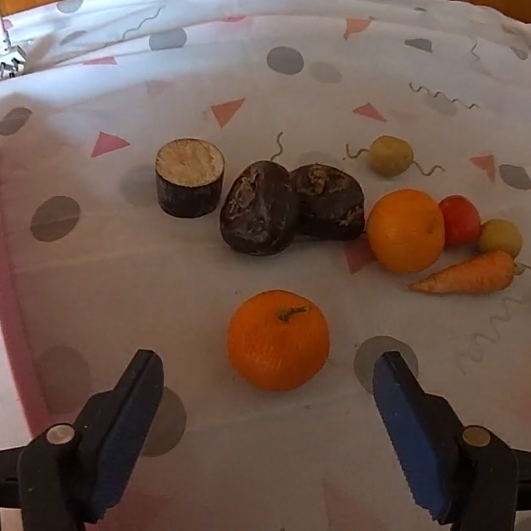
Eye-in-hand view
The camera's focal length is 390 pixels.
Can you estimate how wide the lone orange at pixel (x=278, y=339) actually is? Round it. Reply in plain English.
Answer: roughly 4 cm
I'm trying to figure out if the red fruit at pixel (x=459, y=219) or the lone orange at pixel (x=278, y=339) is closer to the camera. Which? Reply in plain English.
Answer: The lone orange is nearer the lens.
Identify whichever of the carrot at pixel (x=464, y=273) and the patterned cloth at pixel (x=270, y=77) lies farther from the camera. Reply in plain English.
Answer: The patterned cloth sits farther back.
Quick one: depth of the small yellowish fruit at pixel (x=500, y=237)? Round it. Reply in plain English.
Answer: Maybe 19 cm.
